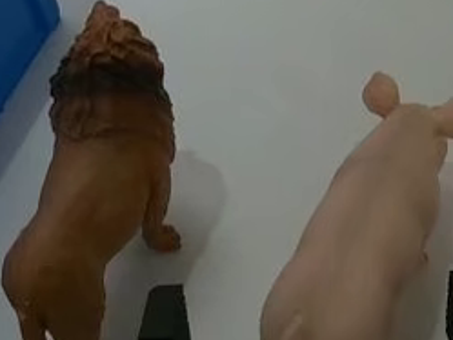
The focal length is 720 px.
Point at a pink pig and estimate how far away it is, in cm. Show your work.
Position in the image: (364, 237)
Endpoints: (302, 236), (418, 273)
Size in pixels = √((418 - 302)² + (273 - 236)²) = 122 px
Physical size ≈ 3.0 cm
Distance from the camera = focal length × physical size / size in pixels = 720 × 3.0 / 122 = 17.7 cm
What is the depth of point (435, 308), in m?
0.204
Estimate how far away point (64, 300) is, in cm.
16.6
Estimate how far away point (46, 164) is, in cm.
25.5
